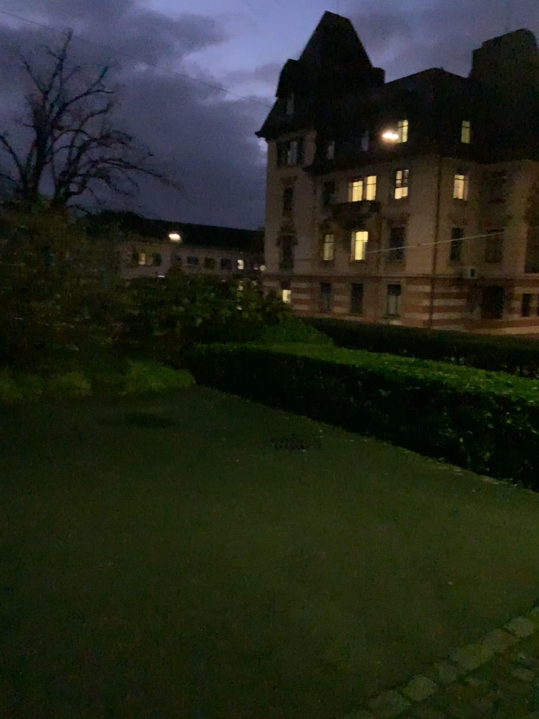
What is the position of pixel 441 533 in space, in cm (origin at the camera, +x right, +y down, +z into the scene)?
(113, 119, 391)

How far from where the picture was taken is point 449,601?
3049 millimetres

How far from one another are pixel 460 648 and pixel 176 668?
4.06ft

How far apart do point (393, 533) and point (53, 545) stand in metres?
2.10

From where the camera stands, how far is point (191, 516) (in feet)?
13.2

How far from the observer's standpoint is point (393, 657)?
2.56 m

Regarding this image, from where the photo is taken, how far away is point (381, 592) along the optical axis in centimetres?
311

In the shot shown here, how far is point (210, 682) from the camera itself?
92.4 inches

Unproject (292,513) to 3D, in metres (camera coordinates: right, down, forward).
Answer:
(0.16, 1.13, 4.18)

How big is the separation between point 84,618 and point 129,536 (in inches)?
35.4

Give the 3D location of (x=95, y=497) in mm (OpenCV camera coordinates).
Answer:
(-1241, 1044, 4297)

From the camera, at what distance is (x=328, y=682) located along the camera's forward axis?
7.84 feet

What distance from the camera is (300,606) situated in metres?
2.94

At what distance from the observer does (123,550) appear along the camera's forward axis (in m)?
3.46

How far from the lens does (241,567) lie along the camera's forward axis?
3326mm
